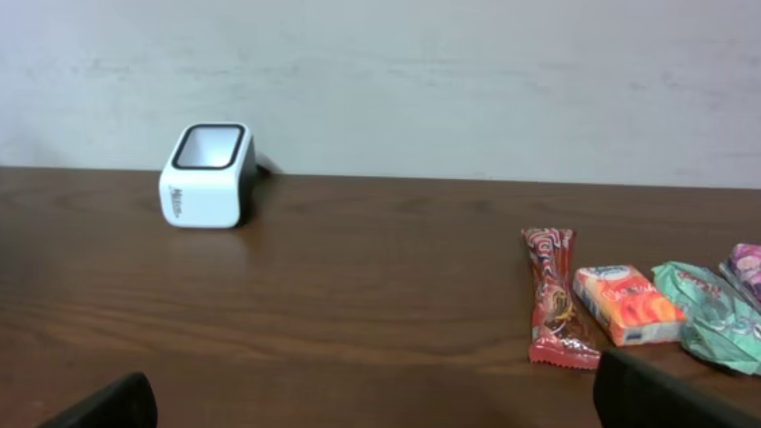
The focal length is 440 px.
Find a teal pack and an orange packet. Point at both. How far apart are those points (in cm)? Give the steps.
Teal pack: pixel (729, 337), depth ≈ 29.7 cm
Orange packet: pixel (639, 316), depth ≈ 32.5 cm
Difference in the image plane ≈ 4.5 cm
Depth difference = 32.5 - 29.7 = 2.8 cm
Distance = √(difference in the image plane² + depth difference²) = √(4.5² + 2.8²) = 5.3 cm
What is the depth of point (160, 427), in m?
0.274
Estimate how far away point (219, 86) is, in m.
0.571
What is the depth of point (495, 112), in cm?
55.4
